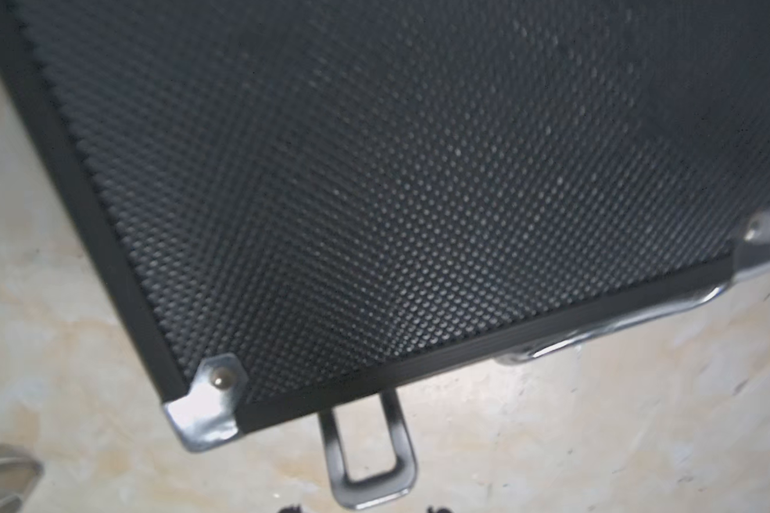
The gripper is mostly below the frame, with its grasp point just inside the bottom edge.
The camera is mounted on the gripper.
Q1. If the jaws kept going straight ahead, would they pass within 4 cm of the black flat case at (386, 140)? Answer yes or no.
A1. No

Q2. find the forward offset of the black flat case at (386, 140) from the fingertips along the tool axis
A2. 1.0 in

